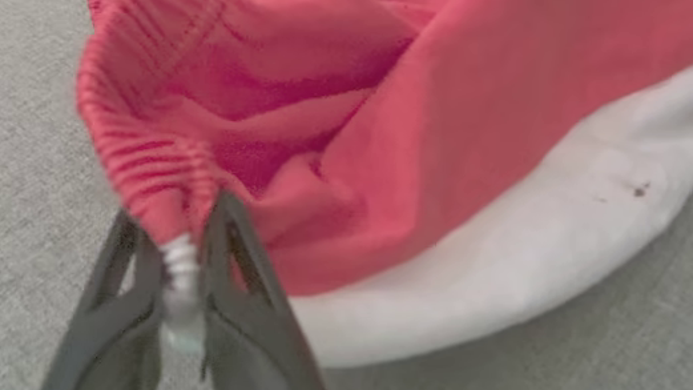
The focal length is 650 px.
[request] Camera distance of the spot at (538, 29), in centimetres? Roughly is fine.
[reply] It's roughly 17cm from the lens.
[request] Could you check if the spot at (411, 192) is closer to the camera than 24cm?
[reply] yes
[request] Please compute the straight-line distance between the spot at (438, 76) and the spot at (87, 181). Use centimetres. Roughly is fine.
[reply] Around 10cm, point to point.
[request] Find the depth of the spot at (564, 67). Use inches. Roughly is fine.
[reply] The camera is 7in from the spot at (564, 67).
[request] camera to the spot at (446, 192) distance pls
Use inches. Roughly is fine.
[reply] Close to 6in.
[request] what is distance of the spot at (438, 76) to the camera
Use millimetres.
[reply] 149mm or so.
